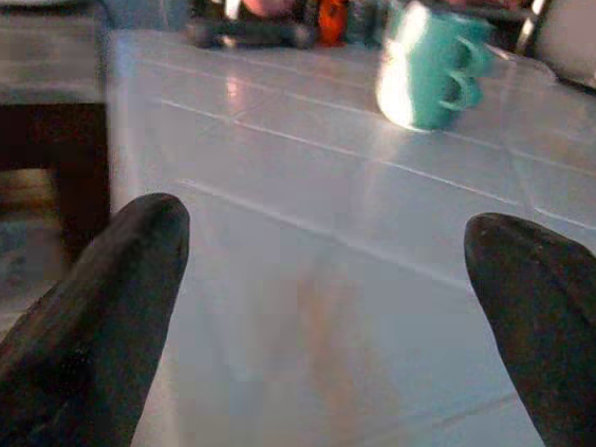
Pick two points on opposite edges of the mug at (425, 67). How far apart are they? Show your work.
True size ≈ 8.3 cm
Opposite edges: (382, 57), (478, 81)
Size in the image = √((478 − 382)² + (81 − 57)²) = 99 px
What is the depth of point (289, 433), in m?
0.123
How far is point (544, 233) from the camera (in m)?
0.083
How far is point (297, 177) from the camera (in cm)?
27.0
